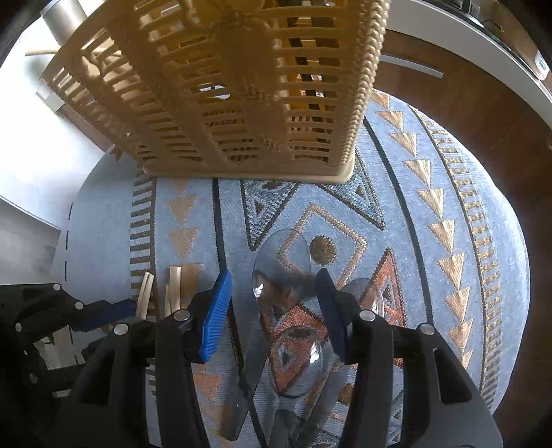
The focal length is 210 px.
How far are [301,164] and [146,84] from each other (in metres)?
0.102

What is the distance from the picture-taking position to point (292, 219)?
140 mm

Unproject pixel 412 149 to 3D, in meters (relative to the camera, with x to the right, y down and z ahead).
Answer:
(0.114, -0.062, 0.142)

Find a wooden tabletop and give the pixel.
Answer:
[483,145]

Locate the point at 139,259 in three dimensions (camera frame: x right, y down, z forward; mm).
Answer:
(-112, 29, 149)

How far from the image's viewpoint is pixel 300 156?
125 mm

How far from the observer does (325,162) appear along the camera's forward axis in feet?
0.413

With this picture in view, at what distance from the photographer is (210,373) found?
116 mm

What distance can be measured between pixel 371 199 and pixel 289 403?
0.151m

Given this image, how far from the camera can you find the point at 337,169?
13.0 centimetres

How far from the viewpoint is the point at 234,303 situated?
0.423 feet

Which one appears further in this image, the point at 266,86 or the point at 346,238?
the point at 346,238

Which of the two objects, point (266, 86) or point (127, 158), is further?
point (127, 158)

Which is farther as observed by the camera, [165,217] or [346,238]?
[165,217]

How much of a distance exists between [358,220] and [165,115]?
0.133 meters

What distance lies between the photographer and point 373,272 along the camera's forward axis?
0.122m

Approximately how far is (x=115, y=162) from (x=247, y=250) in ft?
0.652

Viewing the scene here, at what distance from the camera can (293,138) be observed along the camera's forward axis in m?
0.106
